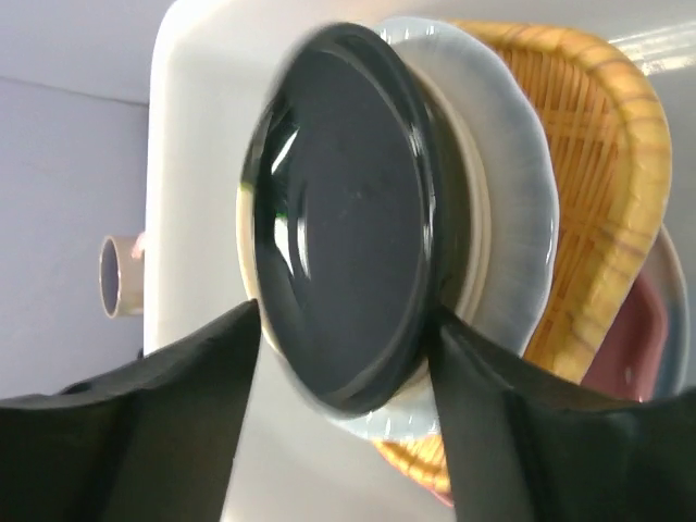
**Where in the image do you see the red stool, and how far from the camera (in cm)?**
no red stool in this image

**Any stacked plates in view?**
yes

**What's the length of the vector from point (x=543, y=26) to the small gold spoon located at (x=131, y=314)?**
not in view

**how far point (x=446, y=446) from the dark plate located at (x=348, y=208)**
8.7 cm

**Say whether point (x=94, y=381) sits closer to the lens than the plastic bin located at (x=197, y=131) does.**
yes

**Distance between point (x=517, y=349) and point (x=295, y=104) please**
12.6 cm

